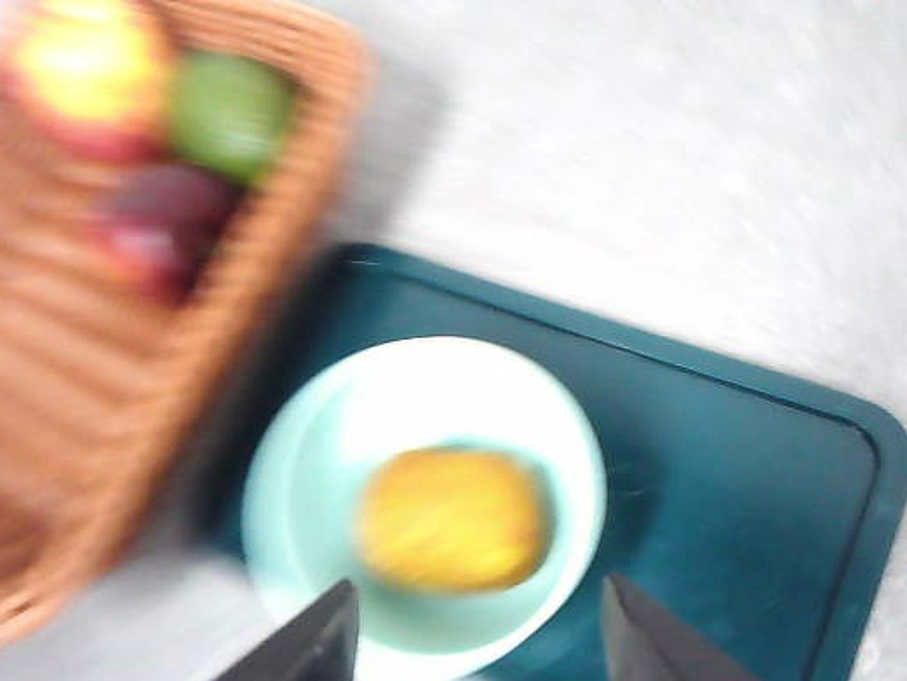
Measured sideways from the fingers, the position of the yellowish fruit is 4.1 inches left.
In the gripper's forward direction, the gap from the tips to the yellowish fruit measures 10.1 inches.
